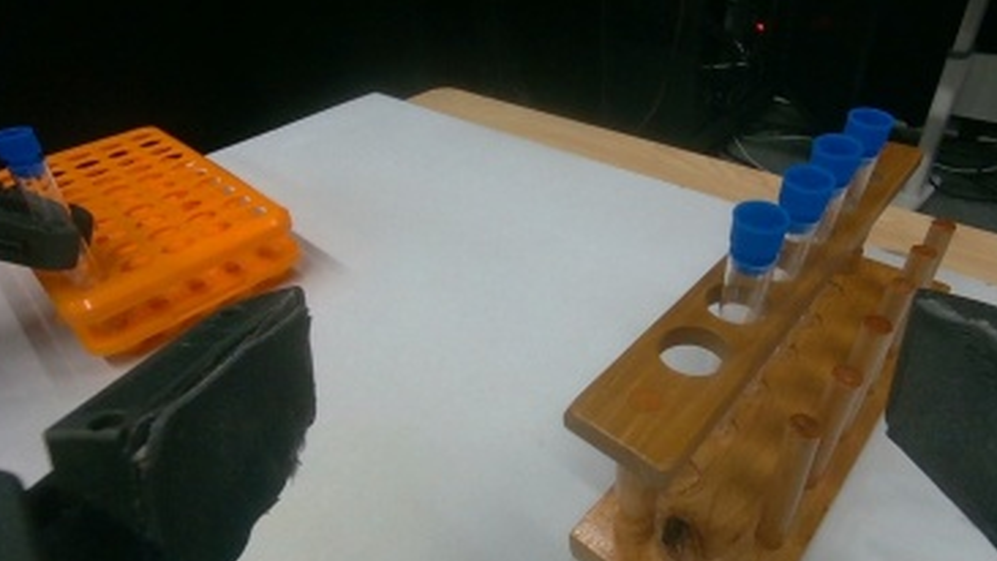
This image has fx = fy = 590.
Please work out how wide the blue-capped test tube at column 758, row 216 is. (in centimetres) 1.3 centimetres
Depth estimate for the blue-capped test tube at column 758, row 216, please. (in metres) 0.180 metres
